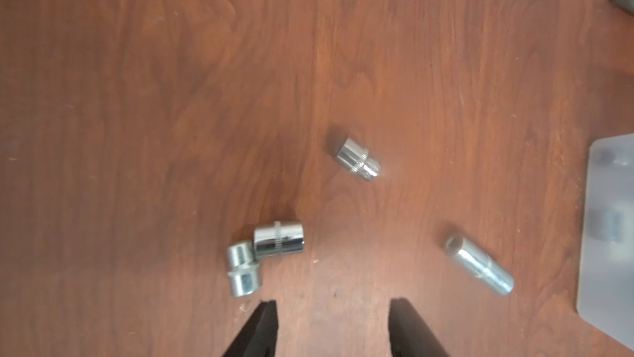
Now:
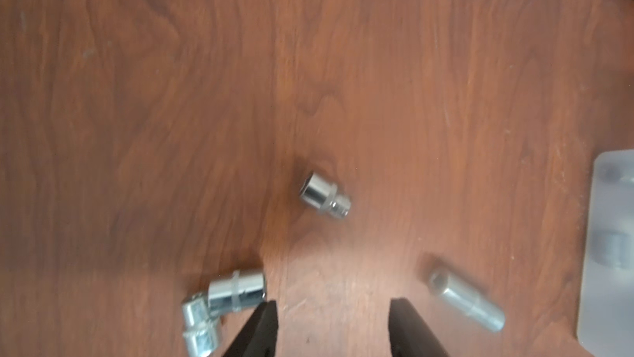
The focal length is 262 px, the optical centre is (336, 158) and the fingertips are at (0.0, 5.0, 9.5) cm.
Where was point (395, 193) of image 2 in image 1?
[416, 163]
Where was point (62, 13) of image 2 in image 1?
out of view
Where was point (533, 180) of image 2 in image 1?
[536, 161]
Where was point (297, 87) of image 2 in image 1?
[334, 63]
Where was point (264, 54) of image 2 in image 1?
[307, 32]
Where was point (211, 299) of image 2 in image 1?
[257, 242]
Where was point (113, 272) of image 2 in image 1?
[166, 217]
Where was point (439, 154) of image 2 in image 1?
[454, 131]
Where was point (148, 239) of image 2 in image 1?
[198, 189]
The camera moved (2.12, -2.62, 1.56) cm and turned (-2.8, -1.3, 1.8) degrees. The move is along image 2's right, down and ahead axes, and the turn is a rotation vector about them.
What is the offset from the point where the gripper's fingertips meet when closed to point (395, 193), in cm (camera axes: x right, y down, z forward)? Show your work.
In image 1: (416, 163)
Lens distortion: small
Corrected for the turn = (416, 163) rotated by (2.8, 1.3, -1.8) degrees = (423, 148)
Parallax in y = 148 - 193 = -45 px
Pixels from centre = 148 - 158 = -10 px
Depth = (focal length * move down - pixels from centre * move ahead) / parallax = (262 * (-2.62) - (-10) * 1.56) / (-45) = (-686.44 - (-15.6)) / (-45) = -670.84 / (-45) = 14.9 cm
Right of the camera ≈ 3.4 cm
Down from the camera ≈ 1.8 cm
Offset = (right, down, depth) - fingertips = (3.4, 1.8, 14.9) - (0.0, 5.0, 9.5) = (3.4, -3.2, 5.4) cm
Between the fingers? no
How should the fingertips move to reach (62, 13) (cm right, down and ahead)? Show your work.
In image 1: out of view, so can't triangulate
Depth ≈ 11.7 cm
Right of the camera ≈ -12.3 cm
Down from the camera ≈ -6.1 cm
Offset = (right, down, depth) - fingertips = (-12.3, -6.1, 11.7) - (0.0, 5.0, 9.5) = (-12.3, -11.1, 2.2) cm
Between the fingers? no
